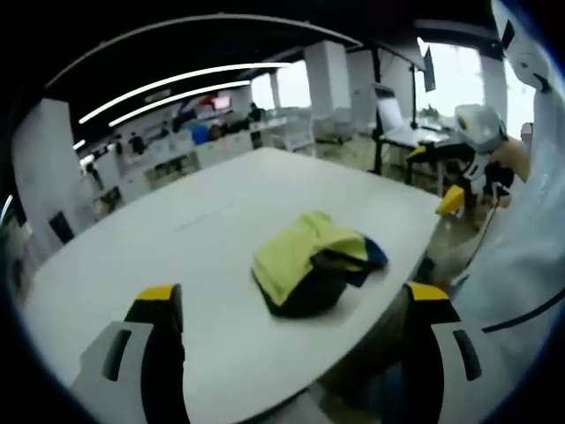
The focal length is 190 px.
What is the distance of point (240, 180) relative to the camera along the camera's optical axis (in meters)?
0.834

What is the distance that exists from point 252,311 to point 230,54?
18.314 ft

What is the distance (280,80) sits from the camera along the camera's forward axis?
18.383 ft

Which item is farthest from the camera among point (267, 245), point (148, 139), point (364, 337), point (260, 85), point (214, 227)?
point (260, 85)

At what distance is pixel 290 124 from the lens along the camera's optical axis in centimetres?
228.9

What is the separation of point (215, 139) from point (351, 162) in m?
2.118

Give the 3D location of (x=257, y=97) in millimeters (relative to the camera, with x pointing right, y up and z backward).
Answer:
(-1264, 4276, -6362)

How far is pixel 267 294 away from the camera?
0.325 meters

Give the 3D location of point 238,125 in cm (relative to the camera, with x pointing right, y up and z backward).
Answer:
(-75.8, 121.0, -253.9)

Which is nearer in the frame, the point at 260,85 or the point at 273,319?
the point at 273,319

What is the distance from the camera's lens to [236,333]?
0.843ft

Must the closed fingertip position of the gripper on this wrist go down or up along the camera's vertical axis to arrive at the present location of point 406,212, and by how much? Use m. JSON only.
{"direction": "up", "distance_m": 0.035}

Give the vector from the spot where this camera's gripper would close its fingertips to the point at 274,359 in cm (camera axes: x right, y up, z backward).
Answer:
(-2.0, -18.0, -8.9)

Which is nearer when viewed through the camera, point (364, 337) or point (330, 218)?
point (364, 337)

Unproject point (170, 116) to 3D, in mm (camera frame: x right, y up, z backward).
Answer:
(-4439, 3398, -5363)

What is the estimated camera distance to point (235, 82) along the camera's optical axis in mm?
6182

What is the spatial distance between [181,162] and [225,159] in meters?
2.613

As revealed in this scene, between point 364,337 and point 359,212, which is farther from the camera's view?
point 359,212

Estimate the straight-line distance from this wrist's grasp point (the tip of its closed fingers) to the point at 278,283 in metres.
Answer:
0.213

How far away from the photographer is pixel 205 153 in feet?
7.212

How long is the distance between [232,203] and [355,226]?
1.389 feet

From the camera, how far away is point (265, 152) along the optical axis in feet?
4.005

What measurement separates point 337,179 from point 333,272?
48.9 centimetres

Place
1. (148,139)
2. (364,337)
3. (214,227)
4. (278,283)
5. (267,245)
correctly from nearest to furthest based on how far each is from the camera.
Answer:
(364,337) < (278,283) < (267,245) < (214,227) < (148,139)

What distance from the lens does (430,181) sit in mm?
1920

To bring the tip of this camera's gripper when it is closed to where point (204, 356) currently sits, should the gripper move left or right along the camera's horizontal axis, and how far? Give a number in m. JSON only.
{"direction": "left", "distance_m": 0.140}

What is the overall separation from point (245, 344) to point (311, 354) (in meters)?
0.105
